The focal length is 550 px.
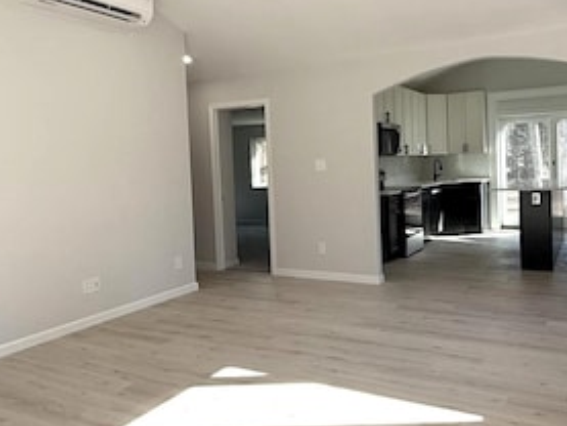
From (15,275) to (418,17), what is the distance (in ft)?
13.1

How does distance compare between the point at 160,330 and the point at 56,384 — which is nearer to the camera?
the point at 56,384

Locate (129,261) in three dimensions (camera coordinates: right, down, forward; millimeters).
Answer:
(-1399, 427, 5105)

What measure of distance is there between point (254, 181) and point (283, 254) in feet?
17.9

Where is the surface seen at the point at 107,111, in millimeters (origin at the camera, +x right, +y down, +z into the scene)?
(-1543, -903, 4840)

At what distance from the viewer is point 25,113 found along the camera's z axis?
4.15 meters

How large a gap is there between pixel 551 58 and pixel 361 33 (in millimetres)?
1768

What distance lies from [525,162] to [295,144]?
4.68 meters

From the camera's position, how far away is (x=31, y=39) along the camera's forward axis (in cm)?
417

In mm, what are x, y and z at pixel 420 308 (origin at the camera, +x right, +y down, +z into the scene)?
(1214, 827, 4878)

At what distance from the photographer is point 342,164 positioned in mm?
6014

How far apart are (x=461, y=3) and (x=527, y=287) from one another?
9.17 feet

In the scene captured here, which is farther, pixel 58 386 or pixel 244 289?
pixel 244 289

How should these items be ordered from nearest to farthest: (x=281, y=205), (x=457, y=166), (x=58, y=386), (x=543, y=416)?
(x=543, y=416)
(x=58, y=386)
(x=281, y=205)
(x=457, y=166)

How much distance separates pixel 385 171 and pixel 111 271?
4199 mm

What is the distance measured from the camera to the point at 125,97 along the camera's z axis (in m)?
5.02

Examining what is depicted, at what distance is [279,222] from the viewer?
6544 mm

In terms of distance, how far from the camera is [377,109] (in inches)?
257

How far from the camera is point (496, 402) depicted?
9.74 ft

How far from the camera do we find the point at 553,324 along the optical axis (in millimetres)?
4239

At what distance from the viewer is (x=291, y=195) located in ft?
21.1

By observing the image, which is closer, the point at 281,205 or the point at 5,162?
the point at 5,162

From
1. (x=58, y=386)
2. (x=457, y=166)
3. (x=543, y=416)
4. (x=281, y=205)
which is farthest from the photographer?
(x=457, y=166)
